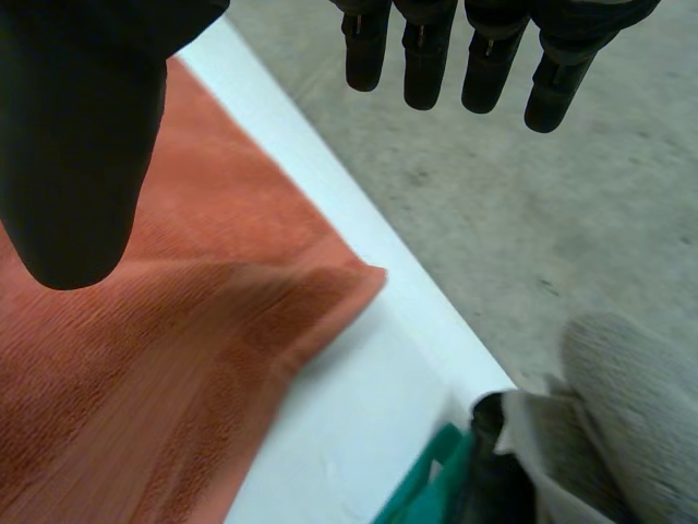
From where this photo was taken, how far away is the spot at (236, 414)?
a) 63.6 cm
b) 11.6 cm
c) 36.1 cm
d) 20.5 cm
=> d
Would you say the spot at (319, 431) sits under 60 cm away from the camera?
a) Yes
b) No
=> a
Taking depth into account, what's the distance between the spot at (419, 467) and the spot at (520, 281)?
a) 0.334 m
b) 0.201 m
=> a
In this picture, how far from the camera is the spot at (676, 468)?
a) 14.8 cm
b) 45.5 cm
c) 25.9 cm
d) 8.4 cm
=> a
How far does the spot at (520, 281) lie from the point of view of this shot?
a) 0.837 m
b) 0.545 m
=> b
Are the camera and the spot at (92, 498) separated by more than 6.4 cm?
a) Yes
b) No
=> a
